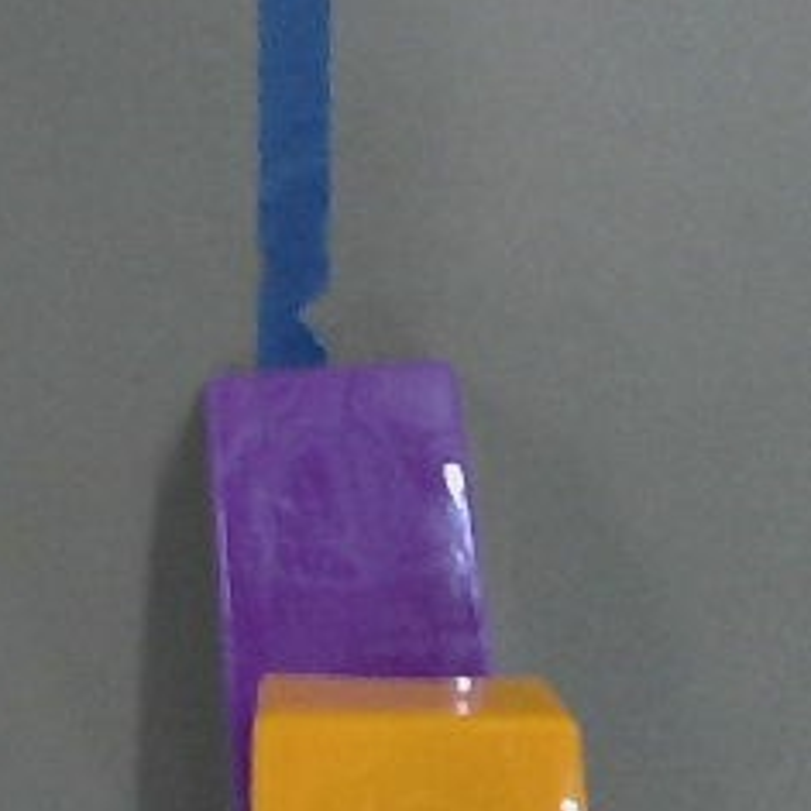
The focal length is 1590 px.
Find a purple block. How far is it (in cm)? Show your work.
Position in the image: (335, 465)
Opposite edges: (225, 627), (482, 607)
Apparent size = √((482 − 225)² + (627 − 607)²) = 258 px
Real size ≈ 3.1 cm
Depth = focal length × real size ÷ apparent size = 1590 × 3.1 ÷ 258 = 19.1 cm
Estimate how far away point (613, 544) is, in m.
0.216
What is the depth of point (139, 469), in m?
0.214
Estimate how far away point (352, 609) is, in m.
0.190
